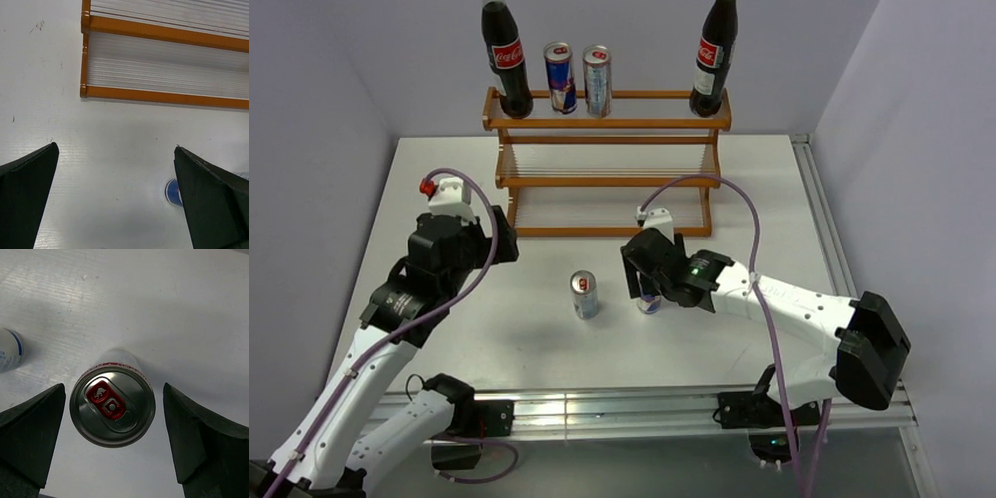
What's the distance between the gripper's fingertips and the standing can at x=112, y=403?
Answer:
19 mm
